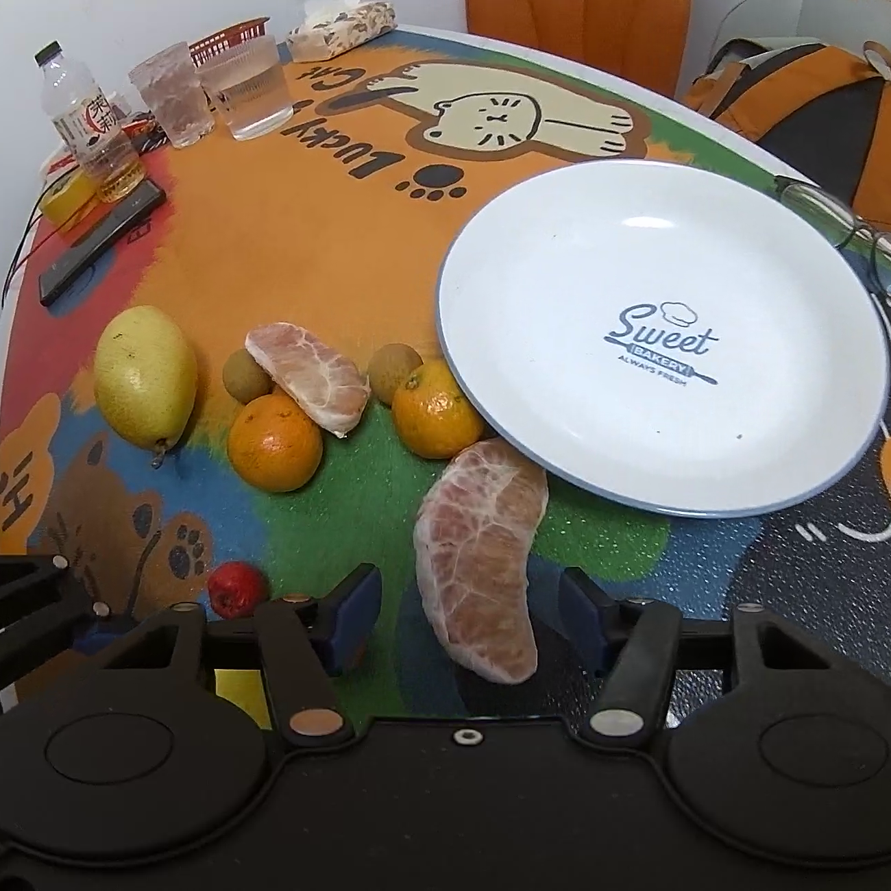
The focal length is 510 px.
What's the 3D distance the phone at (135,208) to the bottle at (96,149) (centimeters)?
approx. 12.7 cm

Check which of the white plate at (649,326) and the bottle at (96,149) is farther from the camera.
the bottle

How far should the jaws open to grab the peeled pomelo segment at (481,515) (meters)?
approx. 0.041 m

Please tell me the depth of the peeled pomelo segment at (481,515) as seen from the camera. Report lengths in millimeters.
approx. 184 mm

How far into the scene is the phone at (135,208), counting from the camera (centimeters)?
approx. 37.7 cm

